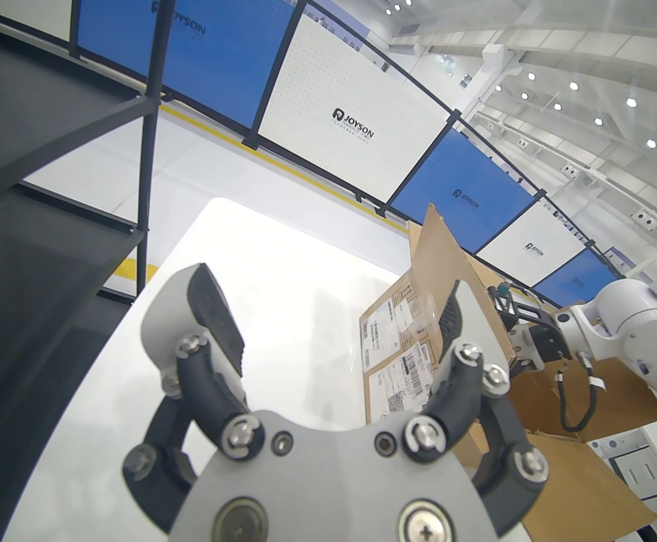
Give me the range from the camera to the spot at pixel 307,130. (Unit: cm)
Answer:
It's 216 centimeters away.
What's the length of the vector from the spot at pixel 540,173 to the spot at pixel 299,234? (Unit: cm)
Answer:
Close to 605 centimeters.
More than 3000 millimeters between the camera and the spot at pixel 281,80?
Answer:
No
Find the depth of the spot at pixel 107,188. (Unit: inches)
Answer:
Roughly 45 inches.
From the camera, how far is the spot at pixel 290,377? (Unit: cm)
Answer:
35 centimeters, roughly.
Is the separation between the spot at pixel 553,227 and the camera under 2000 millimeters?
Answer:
No
